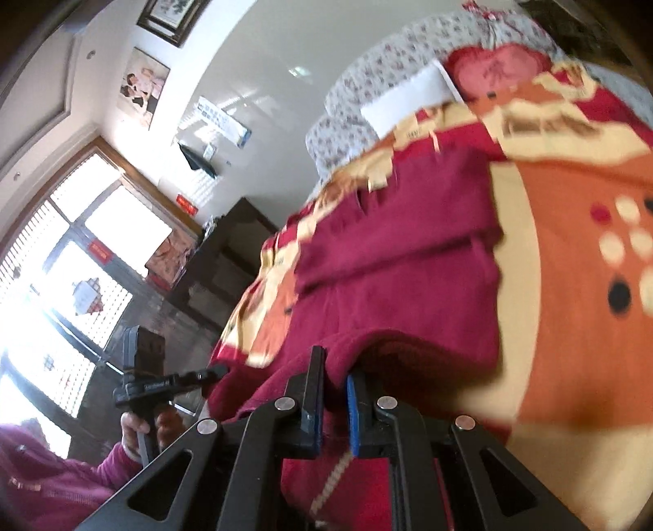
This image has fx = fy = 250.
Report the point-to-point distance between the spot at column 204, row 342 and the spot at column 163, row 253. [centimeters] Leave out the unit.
97.8
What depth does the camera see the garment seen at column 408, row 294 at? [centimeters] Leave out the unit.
27.3
